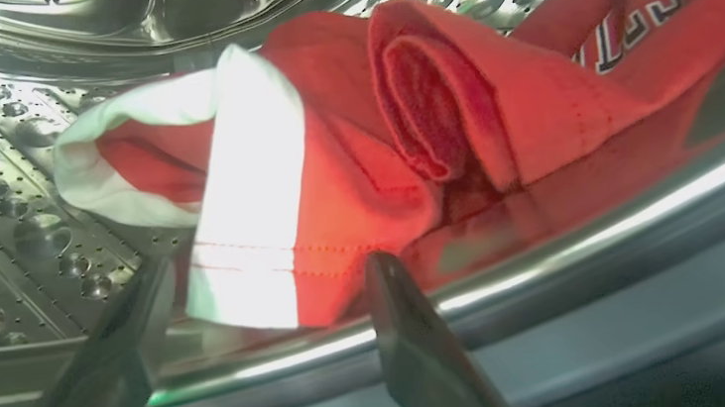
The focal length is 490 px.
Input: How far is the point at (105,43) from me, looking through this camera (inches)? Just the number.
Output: 11.8
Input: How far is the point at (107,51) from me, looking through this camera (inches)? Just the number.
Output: 11.9
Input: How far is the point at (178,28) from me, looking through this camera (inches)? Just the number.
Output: 12.5
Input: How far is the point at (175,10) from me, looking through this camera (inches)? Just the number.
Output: 12.2
